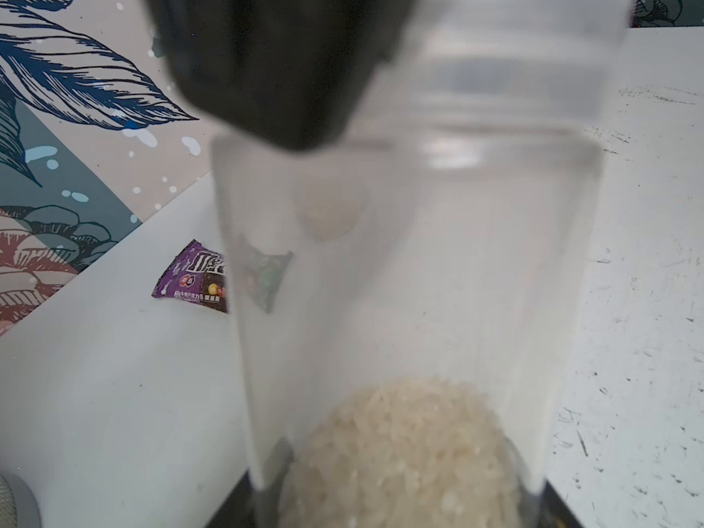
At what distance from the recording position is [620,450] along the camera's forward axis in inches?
7.04

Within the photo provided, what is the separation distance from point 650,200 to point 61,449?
479mm

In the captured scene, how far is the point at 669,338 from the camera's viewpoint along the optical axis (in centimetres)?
20.0

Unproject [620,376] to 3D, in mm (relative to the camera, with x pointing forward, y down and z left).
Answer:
(198, 61, -154)

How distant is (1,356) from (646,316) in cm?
55.4

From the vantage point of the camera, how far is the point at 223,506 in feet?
0.252

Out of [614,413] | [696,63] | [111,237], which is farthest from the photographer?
[111,237]

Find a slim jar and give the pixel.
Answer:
(406, 264)

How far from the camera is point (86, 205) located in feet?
1.560

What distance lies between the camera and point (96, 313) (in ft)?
1.284

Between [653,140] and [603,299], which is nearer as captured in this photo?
[603,299]

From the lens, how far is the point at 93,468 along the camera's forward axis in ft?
0.918

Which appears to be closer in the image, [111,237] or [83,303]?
[83,303]

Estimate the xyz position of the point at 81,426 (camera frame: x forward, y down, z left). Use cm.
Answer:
(30.7, 11.4, 20.2)

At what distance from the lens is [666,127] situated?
0.302 metres

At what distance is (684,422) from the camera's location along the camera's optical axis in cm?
17.5

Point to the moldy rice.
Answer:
(401, 460)

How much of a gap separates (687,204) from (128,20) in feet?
1.974

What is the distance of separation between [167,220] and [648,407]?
48.7 cm
